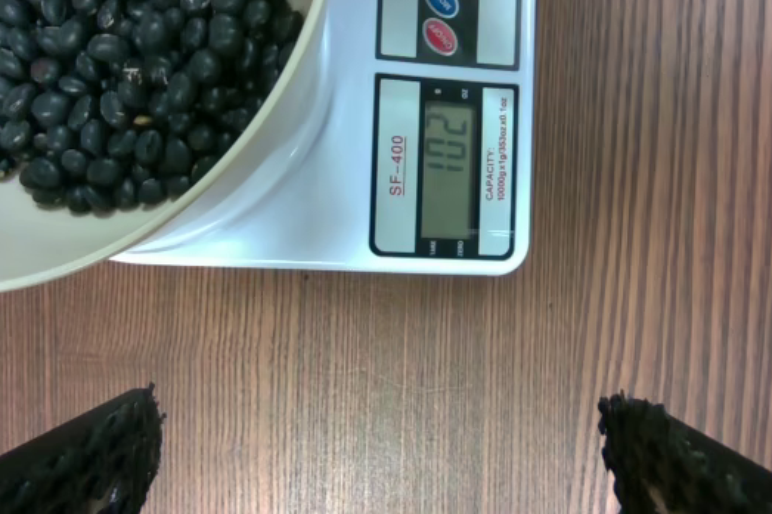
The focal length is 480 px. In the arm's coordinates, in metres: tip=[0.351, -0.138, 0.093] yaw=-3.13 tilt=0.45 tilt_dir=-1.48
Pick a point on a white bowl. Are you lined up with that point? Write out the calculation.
White bowl: pixel (0, 245)
Where the gripper would land: (400, 329)
Offset right in the image ~ -0.108 m
Offset up in the image ~ 0.034 m
Image right, in the arm's axes = (cos(yaw), sin(yaw)) = (cos(-3.13), sin(-3.13)) = (-1.000, -0.012)
Image up, in the arm's axes = (-sin(yaw), cos(yaw)) = (0.012, -1.000)
Move = offset right * image right + offset up * image up = -0.108 * (-1.000, -0.012) + 0.034 * (0.012, -1.000) = (0.108, -0.033) m
Goal = tip + move = (0.351, -0.138) + (0.108, -0.033) = (0.459, -0.171) m
Length of the move = sqrt(0.108**2 + (-0.033)**2) = 0.113 m
Lined up (within 0.02 m)? 0.113 >= 0.02, so no
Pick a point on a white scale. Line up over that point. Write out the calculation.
White scale: pixel (390, 194)
Where the gripper would land: (400, 329)
Offset right in the image ~ -0.004 m
Offset up in the image ~ 0.054 m
Image right, in the arm's axes = (cos(yaw), sin(yaw)) = (cos(-3.13), sin(-3.13)) = (-1.000, -0.012)
Image up, in the arm's axes = (-sin(yaw), cos(yaw)) = (0.012, -1.000)
Move = offset right * image right + offset up * image up = -0.004 * (-1.000, -0.012) + 0.054 * (0.012, -1.000) = (0.005, -0.054) m
Goal = tip + move = (0.351, -0.138) + (0.005, -0.054) = (0.356, -0.192) m
Length of the move = sqrt(0.005**2 + (-0.054)**2) = 0.054 m
Already lined up (within 0.02 m)? 0.054 >= 0.02, so no
